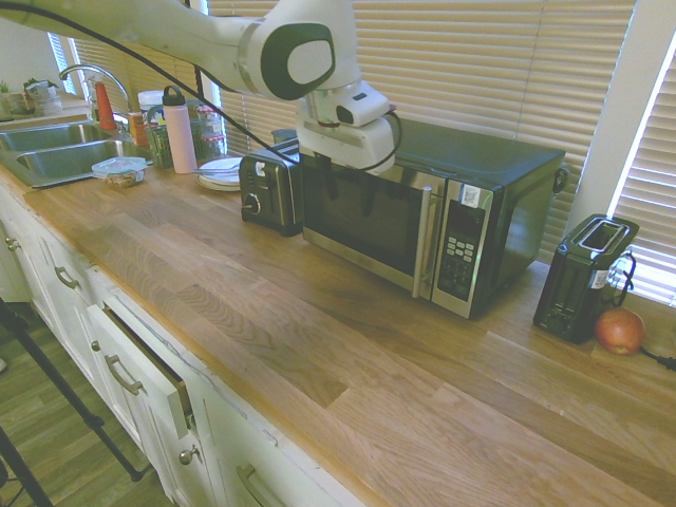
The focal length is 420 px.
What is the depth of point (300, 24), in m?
0.483
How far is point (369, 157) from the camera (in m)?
0.600
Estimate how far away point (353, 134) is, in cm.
60.5
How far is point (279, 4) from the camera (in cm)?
49.6
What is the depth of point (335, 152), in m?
0.661
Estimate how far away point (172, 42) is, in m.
0.497
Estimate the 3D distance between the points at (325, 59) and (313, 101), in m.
0.086
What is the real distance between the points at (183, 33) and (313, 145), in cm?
26.0
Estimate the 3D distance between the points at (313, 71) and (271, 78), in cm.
5.3
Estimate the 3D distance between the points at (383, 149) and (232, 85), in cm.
22.1
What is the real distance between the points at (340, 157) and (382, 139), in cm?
9.7
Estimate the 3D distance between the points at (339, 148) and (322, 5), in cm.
19.9
